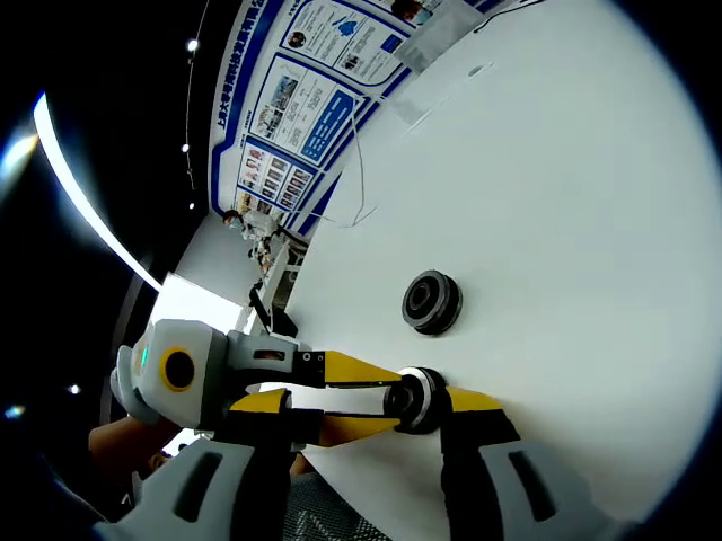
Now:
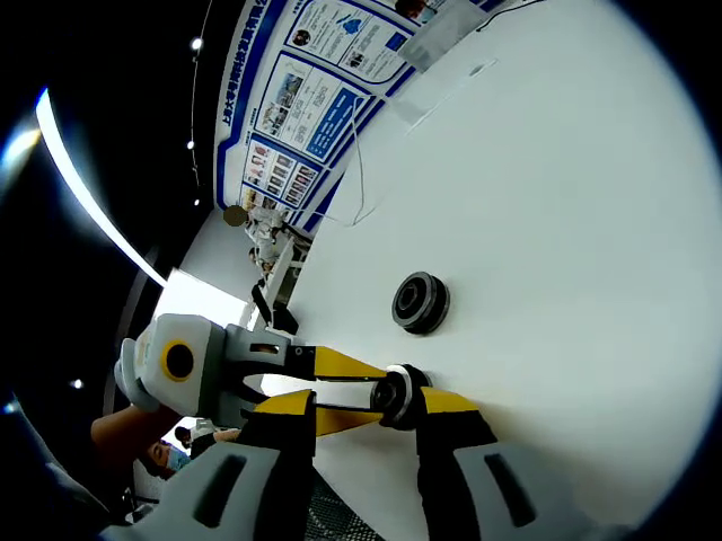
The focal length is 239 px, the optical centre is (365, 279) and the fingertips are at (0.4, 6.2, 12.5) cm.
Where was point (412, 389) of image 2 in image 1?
[431, 392]
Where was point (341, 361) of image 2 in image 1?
[352, 365]
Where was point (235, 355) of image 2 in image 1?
[238, 363]
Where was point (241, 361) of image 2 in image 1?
[245, 369]
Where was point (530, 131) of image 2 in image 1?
[535, 129]
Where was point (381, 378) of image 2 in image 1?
[396, 381]
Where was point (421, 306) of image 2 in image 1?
[434, 305]
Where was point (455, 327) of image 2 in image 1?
[467, 327]
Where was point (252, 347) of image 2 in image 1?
[256, 354]
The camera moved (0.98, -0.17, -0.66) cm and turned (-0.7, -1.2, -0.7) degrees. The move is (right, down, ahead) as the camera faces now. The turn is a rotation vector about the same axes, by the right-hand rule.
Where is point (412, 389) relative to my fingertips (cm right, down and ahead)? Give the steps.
Same point in image 1: (431, 392)
Lens distortion: noticeable, but triangulation still works here
Without the rotation = (431, 392) rotated by (0.7, 1.2, 0.7) degrees = (435, 390)
Shift in x = 435 - 412 = 23 px
Pixels from centre = 435 - 365 = 70 px
Depth = (focal length * move right - pixels from centre * move ahead) / shift = (239 * 0.98 - 70 * (-0.66)) / 23 = (234.22 - (-46.2)) / 23 = 280.42 / 23 = 12.2 cm
Right of the camera ~ 2.6 cm
Down from the camera ~ 6.2 cm
Offset = (right, down, depth) - fingertips = (2.6, 6.2, 12.2) - (0.4, 6.2, 12.5) = (2.2, 0.0, -0.3) cm
Would the fingertips close on that exact spot? maybe
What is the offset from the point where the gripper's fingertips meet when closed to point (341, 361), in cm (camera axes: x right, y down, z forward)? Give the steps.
Same point in image 1: (352, 365)
Lens distortion: small
Without the rotation = (352, 365) rotated by (0.7, 1.2, 0.7) degrees = (356, 362)
Shift in x = 356 - 341 = 15 px
Pixels from centre = 356 - 365 = -9 px
Depth = (focal length * move right - pixels from centre * move ahead) / shift = (239 * 0.98 - (-9) * (-0.66)) / 15 = (234.22 - 5.94) / 15 = 228.28 / 15 = 15.2 cm
Right of the camera ~ -1.6 cm
Down from the camera ~ 5.5 cm
Offset = (right, down, depth) - fingertips = (-1.6, 5.5, 15.2) - (0.4, 6.2, 12.5) = (-2.0, -0.7, 2.7) cm
Would the fingertips close on that exact spot? no
